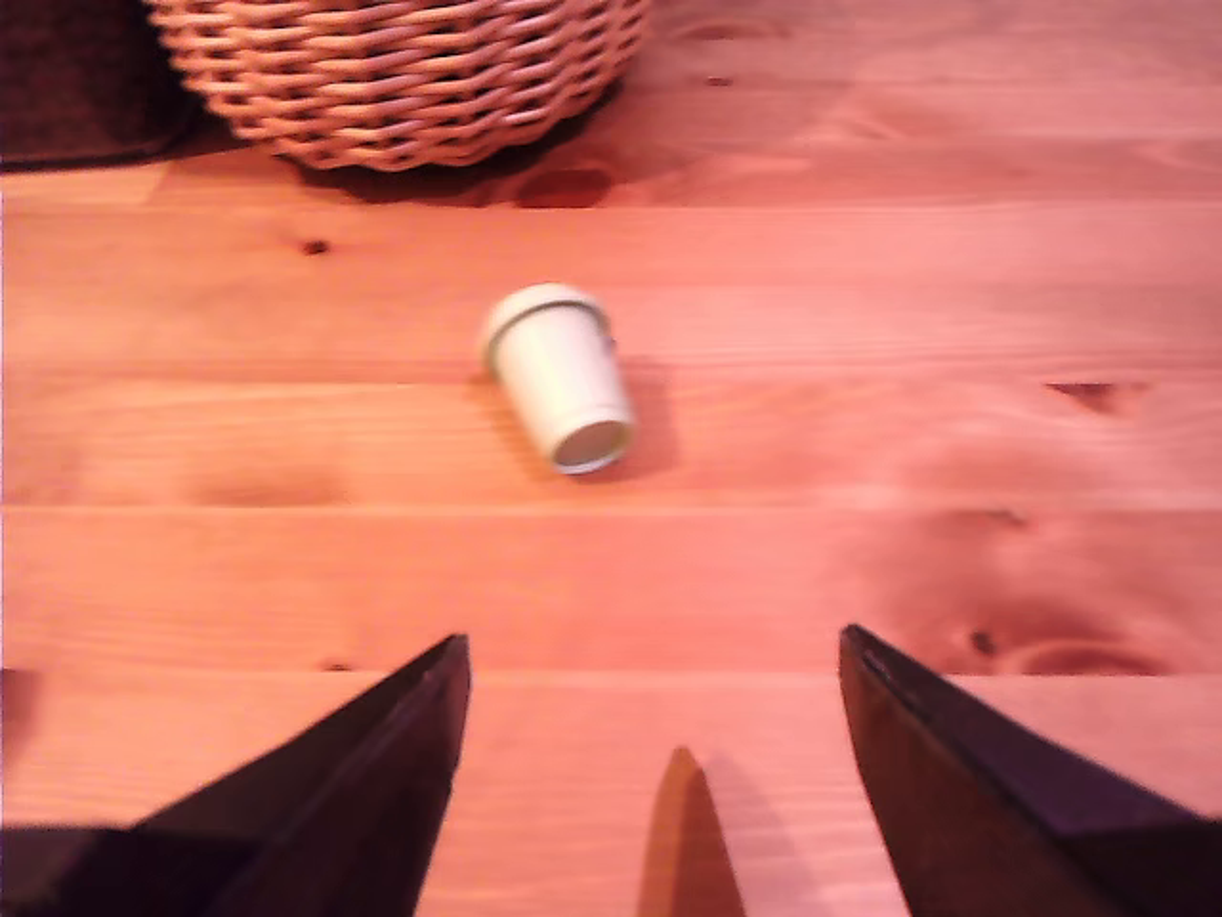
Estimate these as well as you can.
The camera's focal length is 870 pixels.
Edge to edge, how wide is the small off-white coffee capsule at 558,377 in centimeters? No need to be exact. Don't use digits. Answer: Three centimetres
the depth at the small off-white coffee capsule at 558,377 in centimeters? No need to be exact. Don't use digits. Answer: Twenty-two centimetres
How long is it, the small off-white coffee capsule at 558,377 in centimeters? No need to be exact. Don't use digits. Answer: Five centimetres
